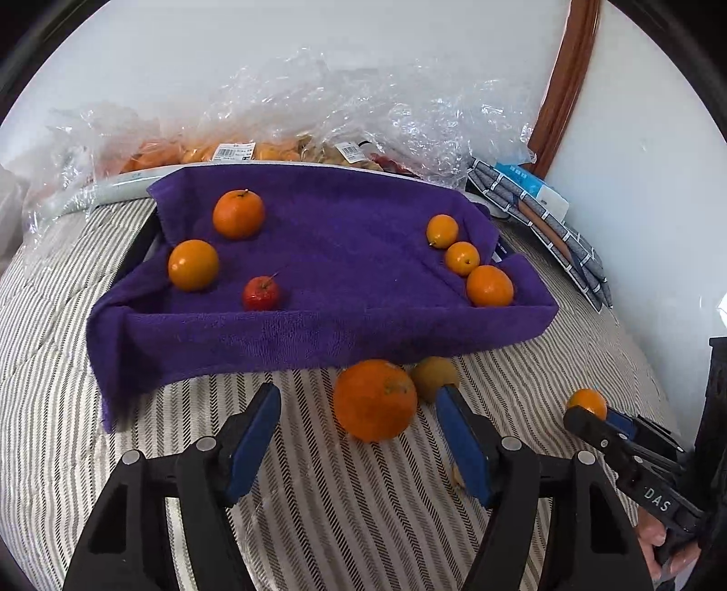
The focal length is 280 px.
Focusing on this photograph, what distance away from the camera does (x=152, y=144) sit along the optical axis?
0.837 feet

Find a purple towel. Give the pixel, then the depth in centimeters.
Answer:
[346,337], 14.2 centimeters

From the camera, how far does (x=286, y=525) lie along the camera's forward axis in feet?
0.31

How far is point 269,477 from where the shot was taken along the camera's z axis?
10.9 centimetres

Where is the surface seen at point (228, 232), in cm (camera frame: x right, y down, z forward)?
(-10.0, -6.3, 19.2)

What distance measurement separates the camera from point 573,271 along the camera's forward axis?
1.020 feet

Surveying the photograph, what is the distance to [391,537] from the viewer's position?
0.325 feet

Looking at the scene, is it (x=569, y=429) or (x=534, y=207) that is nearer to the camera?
(x=569, y=429)

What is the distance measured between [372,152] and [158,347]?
0.34 meters

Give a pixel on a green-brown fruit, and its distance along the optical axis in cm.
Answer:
(433, 375), 14.5 cm

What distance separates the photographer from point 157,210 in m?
0.17

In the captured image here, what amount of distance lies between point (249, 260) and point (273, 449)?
0.440 feet

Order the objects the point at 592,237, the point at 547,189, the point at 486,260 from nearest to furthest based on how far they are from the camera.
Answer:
the point at 486,260, the point at 547,189, the point at 592,237

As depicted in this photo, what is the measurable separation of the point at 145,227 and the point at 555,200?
551 millimetres

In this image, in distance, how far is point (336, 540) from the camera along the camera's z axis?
0.09m

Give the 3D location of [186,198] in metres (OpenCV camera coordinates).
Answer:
(-0.156, -0.105, 0.203)

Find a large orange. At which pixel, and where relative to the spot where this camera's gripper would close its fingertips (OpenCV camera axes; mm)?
[375, 400], offset (7, 3, -13)

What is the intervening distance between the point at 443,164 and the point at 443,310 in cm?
27.2

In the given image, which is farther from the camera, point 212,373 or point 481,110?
point 481,110

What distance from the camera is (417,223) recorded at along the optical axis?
28.3 centimetres
